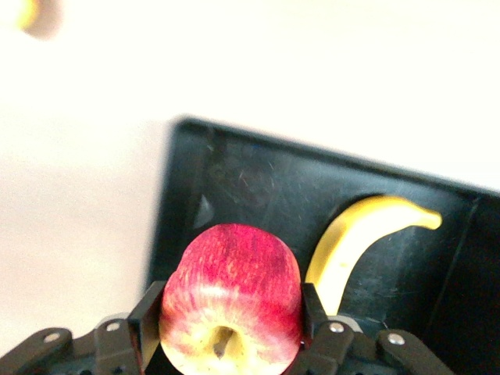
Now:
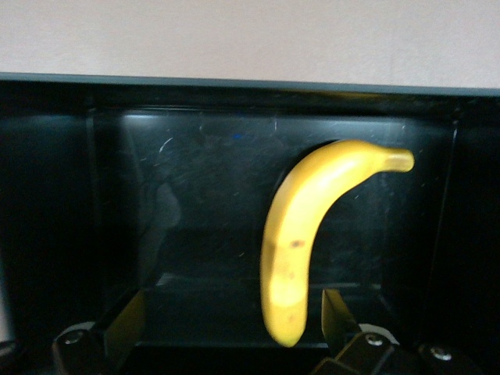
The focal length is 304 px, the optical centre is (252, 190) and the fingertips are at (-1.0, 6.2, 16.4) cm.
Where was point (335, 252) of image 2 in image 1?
[363, 278]
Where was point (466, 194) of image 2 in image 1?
[474, 255]
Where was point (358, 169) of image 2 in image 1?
[400, 220]
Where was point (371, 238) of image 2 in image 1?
[394, 273]
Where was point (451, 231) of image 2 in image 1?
[458, 281]
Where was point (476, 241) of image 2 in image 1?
[476, 291]
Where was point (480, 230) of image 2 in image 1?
[480, 284]
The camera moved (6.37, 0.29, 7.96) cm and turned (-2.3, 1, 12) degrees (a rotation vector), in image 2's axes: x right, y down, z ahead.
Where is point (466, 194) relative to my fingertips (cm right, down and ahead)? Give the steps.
In image 1: (474, 255)
Lens distortion: small
Without the rotation = (474, 255) rotated by (2.3, -1, -12) degrees = (472, 196)
Disparity in x = 472 − 466 = 6 px, too small to triangulate
Depth ≈ 23.5 cm
Right of the camera ≈ 16.8 cm
Down from the camera ≈ 0.3 cm
From the fingertips = (right, down, depth) − fingertips = (16.8, 0.3, 23.5) − (-1.0, 6.2, 16.4) = (17.8, -5.9, 7.1) cm
If I closed now, would that point be between the fingertips? no
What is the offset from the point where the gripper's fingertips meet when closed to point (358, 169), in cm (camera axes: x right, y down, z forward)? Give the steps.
In image 1: (400, 220)
Lens distortion: small
Without the rotation = (400, 220) rotated by (2.3, -1, -12) degrees = (395, 177)
Disparity in x = 395 − 358 = 37 px
Pixels from centre = 395 − 252 = 143 px
Depth = (focal length × move right − pixels from centre × move ahead) ÷ disparity = (304 × 6.37 − 143 × 7.96) ÷ 37 = (1936.48 − 1138.28) ÷ 37 = 798.2 ÷ 37 = 21.6 cm
Right of the camera = (x − centre x) × depth ÷ focal length = (358 − 252) × 21.6 ÷ 304 = 7.5 cm
Down from the camera = (y − centre y) × depth ÷ focal length = (169 − 190) × 21.6 ÷ 304 = -1.5 cm
From the fingertips = (right, down, depth) − fingertips = (7.5, -1.5, 21.6) − (-1.0, 6.2, 16.4) = (8.5, -7.7, 5.2) cm
If I closed now, would that point be between the fingertips? no
